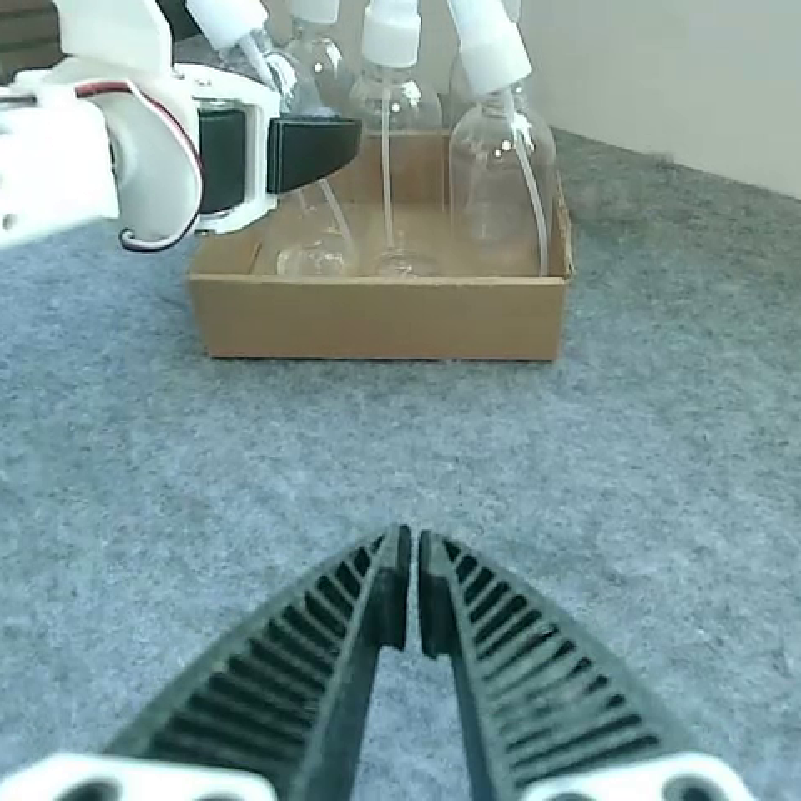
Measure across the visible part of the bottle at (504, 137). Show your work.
Actual span: about 3.8 cm
Edges: (451, 137), (551, 137)
Span in pixels = 551 - 451 = 100 px
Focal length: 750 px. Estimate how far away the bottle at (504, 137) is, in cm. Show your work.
Distance from the camera = focal length * actual span / span in pixels = 750 * 3.8 / 100 = 28.5 cm
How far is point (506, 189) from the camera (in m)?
0.292
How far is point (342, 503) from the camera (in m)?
0.263
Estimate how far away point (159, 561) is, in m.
0.244
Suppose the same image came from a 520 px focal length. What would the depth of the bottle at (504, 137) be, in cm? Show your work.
Distance from the camera = focal length * actual span / span in pixels = 520 * 3.8 / 100 = 19.8 cm
